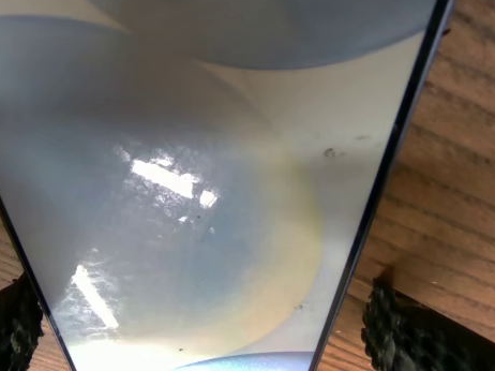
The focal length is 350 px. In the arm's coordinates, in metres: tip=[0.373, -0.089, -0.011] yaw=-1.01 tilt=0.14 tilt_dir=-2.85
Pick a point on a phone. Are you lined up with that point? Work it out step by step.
Phone: at (183, 113)
Where the gripper would land: (204, 301)
Error right in the picture ≈ -0.004 m
Error up in the picture ≈ 0.056 m
Picture right, in the arm's axes = (cos(yaw), sin(yaw)) = (cos(-1.01), sin(-1.01)) = (0.532, -0.847)
Picture up, in the arm's axes = (-sin(yaw), cos(yaw)) = (0.847, 0.532)
Move = error right × picture right + error up × picture up = -0.004 × (0.532, -0.847) + 0.056 × (0.847, 0.532) = (0.045, 0.033) m
Target = tip + move = (0.373, -0.089) + (0.045, 0.033) = (0.418, -0.056) m
Length of the move = √(0.045² + 0.033²) = 0.056 m
Lined up (within 0.02 m)? 0.056 ≥ 0.02, so no
